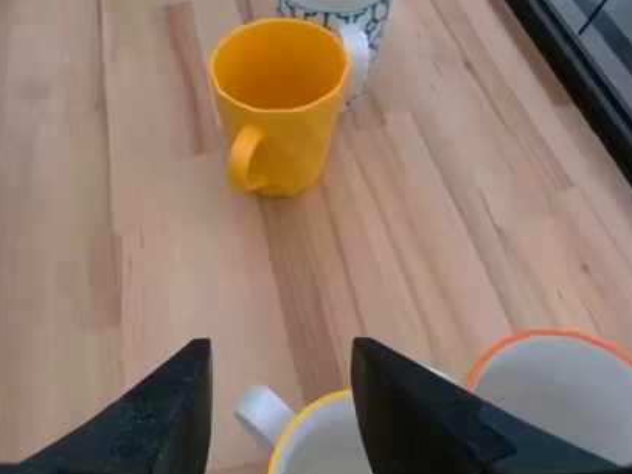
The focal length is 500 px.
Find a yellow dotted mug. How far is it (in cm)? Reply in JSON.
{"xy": [283, 64], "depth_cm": 36.0}
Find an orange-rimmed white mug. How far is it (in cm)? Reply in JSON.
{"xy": [552, 375], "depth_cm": 22.6}
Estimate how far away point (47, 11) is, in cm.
52.5
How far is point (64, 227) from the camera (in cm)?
39.3
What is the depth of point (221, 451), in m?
0.311
